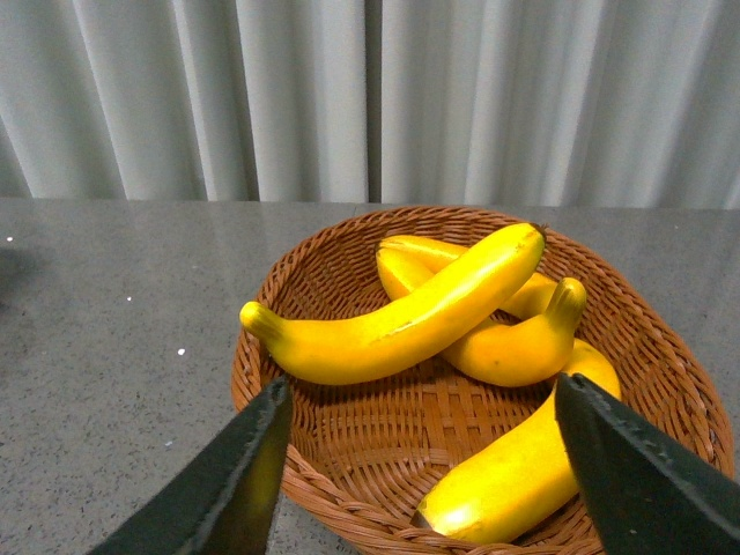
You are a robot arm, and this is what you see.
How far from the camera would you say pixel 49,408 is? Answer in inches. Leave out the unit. 12.0
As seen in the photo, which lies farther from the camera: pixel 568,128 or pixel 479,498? pixel 568,128
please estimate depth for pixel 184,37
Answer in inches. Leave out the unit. 21.2
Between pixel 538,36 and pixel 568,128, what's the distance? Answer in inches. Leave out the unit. 4.7
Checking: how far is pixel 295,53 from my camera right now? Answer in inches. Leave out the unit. 22.6
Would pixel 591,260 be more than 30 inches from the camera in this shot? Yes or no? No.
